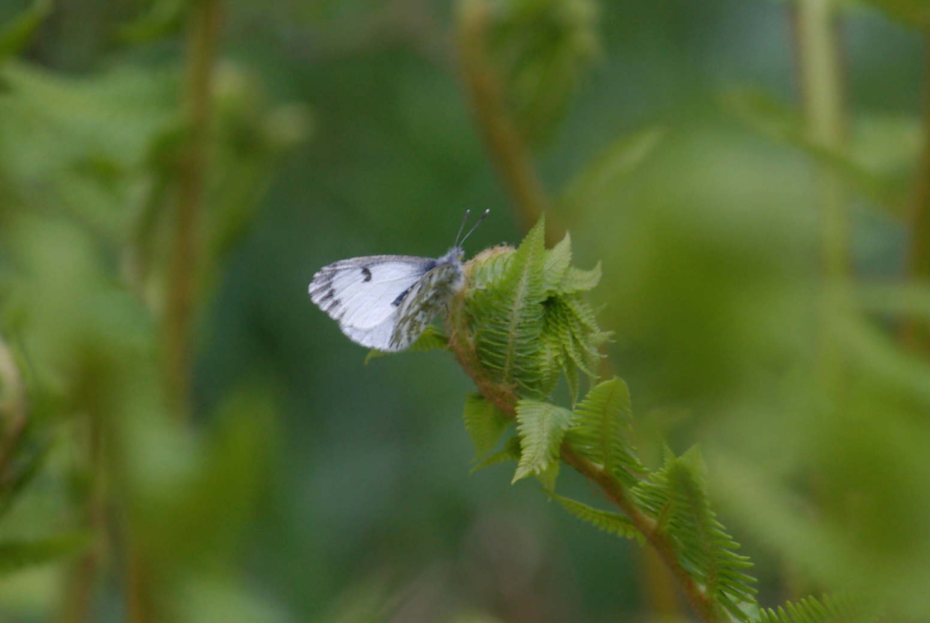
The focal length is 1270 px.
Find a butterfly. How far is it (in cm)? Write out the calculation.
Position in the image: (389, 294)
Edge pixels: (323, 311), (463, 272)
Size in pixels = √((463 − 323)² + (311 − 272)²) = 145 px
Real size ≈ 2.7 cm
Depth = focal length × real size / size in pixels = 1270 × 2.7 / 145 = 23.6 cm
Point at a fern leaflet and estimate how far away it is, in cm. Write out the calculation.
Position in the image: (515, 315)
Edge pixels: (507, 384), (540, 218)
Size in pixels = √((540 − 507)² + (384 − 218)²) = 169 px
Real size ≈ 2.7 cm
Depth = focal length × real size / size in pixels = 1270 × 2.7 / 169 = 20.3 cm
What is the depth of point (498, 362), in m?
0.204
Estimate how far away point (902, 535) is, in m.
0.139
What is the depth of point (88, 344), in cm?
32.0
